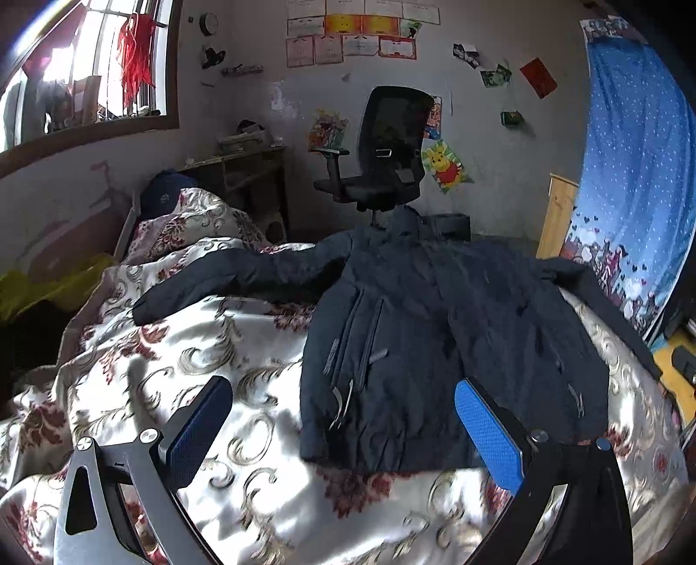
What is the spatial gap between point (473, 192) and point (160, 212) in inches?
84.45

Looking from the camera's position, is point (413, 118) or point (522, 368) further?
point (413, 118)

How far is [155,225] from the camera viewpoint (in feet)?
1.908

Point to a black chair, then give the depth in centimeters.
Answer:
(383, 147), 105.0 centimeters

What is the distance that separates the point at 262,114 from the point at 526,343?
2157 mm

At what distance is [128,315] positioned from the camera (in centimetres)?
40.2

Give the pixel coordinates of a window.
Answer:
(87, 73)

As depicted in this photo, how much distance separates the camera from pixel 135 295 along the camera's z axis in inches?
18.84

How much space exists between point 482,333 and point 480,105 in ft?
6.888

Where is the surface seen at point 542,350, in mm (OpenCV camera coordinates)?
(304, 73, 325)

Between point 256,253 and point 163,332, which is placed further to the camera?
point 256,253

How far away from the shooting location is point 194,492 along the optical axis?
0.183 metres

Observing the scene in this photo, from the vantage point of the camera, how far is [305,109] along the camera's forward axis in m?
1.595

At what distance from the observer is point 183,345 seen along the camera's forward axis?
0.318 metres

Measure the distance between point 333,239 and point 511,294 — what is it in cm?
45.0

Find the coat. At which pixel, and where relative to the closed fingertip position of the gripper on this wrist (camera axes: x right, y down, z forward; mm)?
(435, 347), offset (118, 24, 201)

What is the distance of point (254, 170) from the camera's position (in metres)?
1.281

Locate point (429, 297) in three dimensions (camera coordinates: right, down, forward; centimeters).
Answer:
(15.5, -1.1, 46.8)

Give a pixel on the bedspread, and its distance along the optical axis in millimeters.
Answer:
(173, 370), 288 millimeters

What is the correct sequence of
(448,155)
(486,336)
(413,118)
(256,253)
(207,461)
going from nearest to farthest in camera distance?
(207,461) → (486,336) → (256,253) → (413,118) → (448,155)

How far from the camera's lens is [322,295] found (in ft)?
1.700
